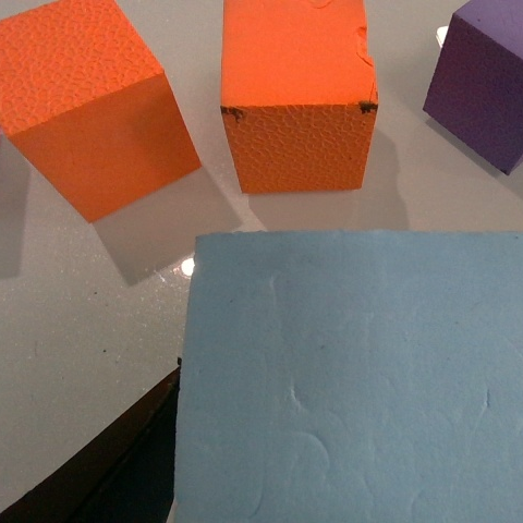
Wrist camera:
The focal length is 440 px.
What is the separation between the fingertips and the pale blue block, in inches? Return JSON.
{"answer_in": 1.4}
